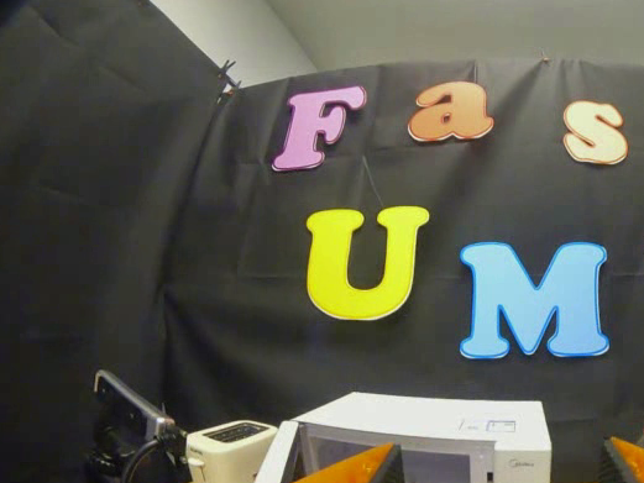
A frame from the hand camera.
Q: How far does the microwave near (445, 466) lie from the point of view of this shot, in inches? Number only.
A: 20.7
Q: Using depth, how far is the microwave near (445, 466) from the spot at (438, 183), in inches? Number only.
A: 29.1
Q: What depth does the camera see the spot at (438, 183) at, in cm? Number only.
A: 96.3
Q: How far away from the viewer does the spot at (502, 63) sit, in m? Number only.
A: 1.024
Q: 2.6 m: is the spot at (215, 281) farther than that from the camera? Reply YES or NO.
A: NO
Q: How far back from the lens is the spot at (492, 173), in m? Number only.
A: 0.909
